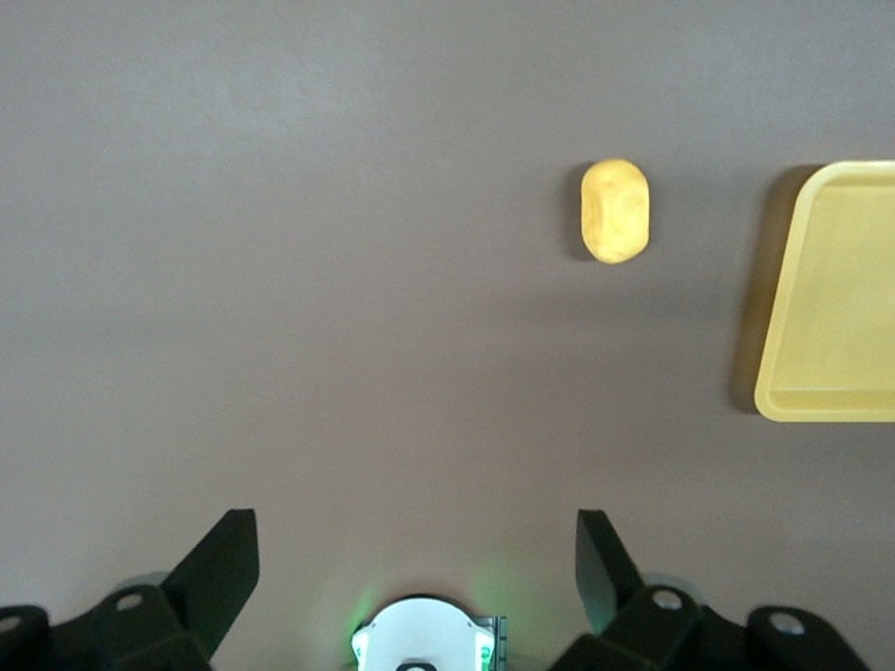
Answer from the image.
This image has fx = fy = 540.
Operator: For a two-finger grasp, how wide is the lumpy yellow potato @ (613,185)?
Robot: 0.055 meters
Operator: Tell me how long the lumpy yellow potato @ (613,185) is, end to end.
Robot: 0.089 meters
